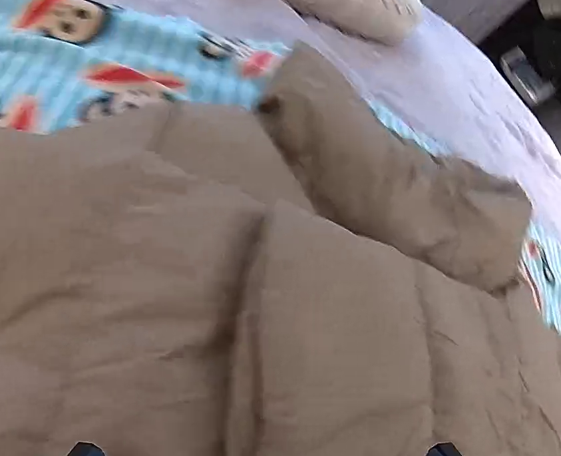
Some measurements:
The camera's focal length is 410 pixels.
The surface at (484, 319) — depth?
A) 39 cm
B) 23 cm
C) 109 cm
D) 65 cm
B
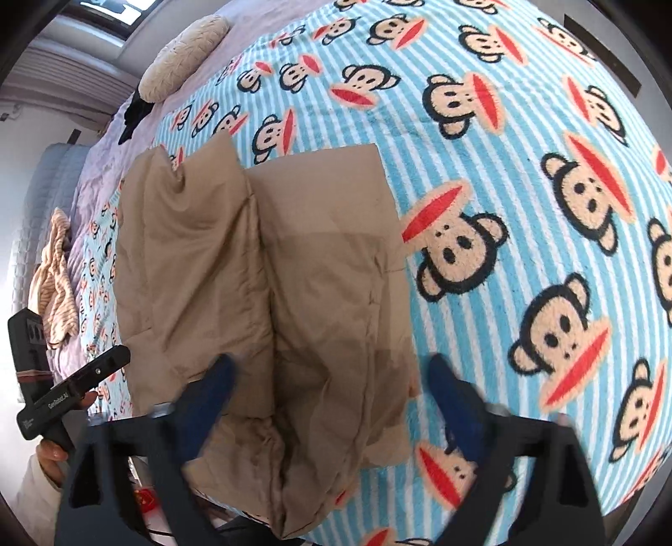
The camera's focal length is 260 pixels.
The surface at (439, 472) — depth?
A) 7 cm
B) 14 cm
B
